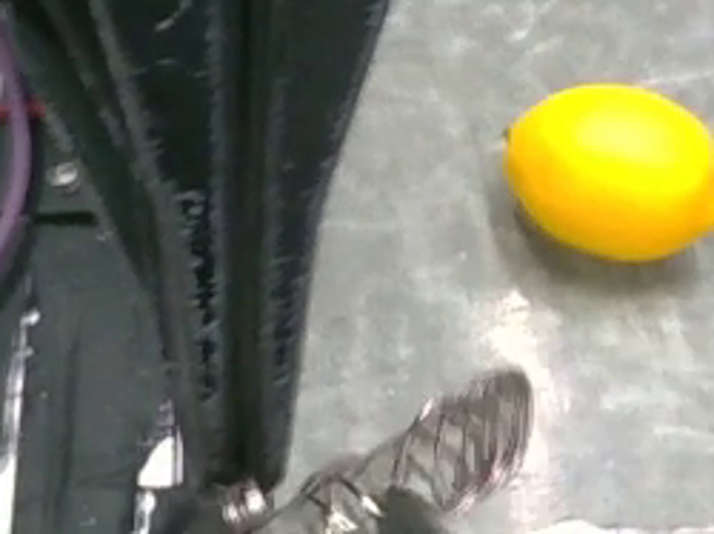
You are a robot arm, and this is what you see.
### Ignore everything else; how wide is the yellow lemon in centimeters?
7.6 cm

